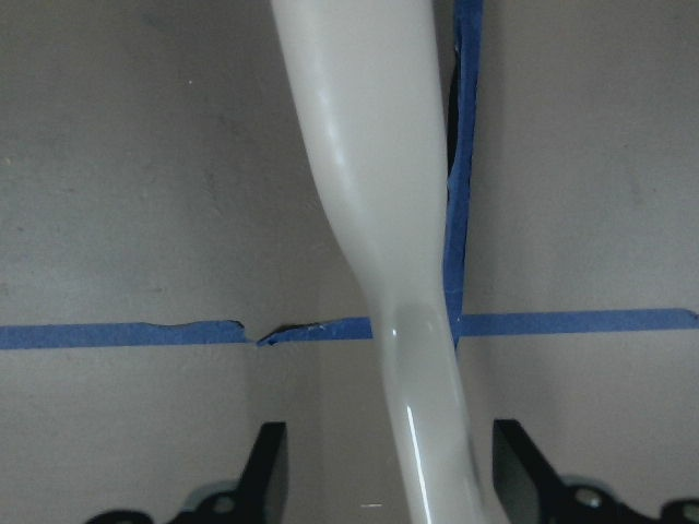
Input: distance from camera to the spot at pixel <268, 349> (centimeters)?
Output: 20.7 cm.
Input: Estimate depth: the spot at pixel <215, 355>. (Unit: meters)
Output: 0.206 m.
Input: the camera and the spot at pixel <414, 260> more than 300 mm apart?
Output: No.
